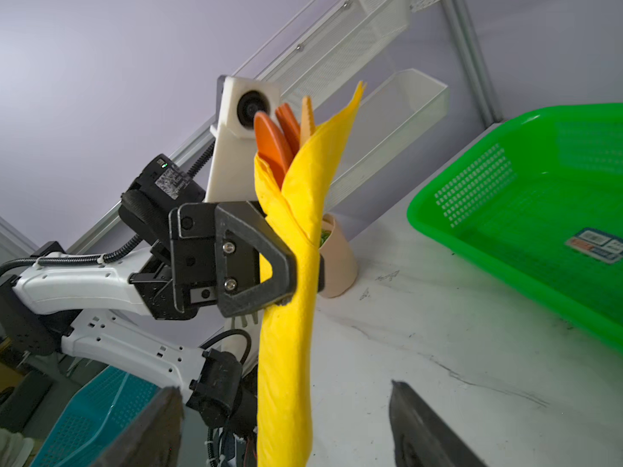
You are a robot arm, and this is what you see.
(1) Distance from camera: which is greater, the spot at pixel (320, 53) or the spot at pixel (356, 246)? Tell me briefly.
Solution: My answer is the spot at pixel (356, 246).
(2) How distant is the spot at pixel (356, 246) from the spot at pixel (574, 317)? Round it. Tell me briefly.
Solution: Best guess: 0.44 m.
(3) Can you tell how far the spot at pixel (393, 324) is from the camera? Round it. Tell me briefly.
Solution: Looks like 0.49 m.
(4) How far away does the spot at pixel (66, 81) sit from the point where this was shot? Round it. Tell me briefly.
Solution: The depth is 0.50 m.
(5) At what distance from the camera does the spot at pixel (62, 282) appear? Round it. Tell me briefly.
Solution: Maybe 0.32 m.
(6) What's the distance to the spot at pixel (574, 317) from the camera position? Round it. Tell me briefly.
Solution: Roughly 0.27 m from the viewpoint.
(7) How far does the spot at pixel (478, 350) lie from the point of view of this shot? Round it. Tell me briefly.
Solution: Looks like 0.39 m.
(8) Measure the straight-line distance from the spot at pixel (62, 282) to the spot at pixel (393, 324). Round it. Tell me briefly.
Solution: About 0.47 m, straight-line.
